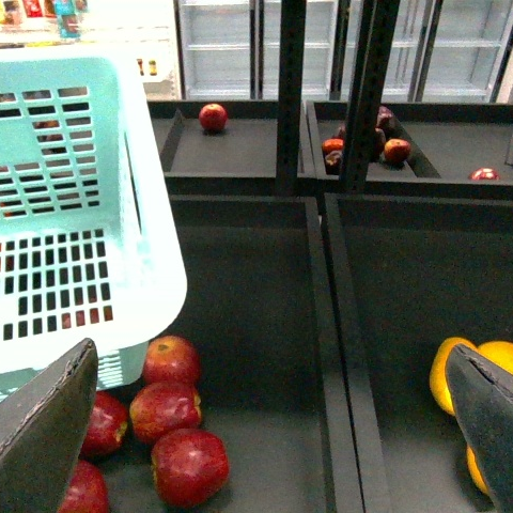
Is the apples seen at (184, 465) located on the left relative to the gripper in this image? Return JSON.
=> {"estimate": true}
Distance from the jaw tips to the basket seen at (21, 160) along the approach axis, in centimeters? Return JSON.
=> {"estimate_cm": 32.3}
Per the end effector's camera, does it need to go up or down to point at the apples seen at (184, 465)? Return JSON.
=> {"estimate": "down"}
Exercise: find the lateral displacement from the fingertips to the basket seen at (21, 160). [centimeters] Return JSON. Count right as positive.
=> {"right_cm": -21.5}
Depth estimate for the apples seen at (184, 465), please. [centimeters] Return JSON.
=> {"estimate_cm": 43.2}
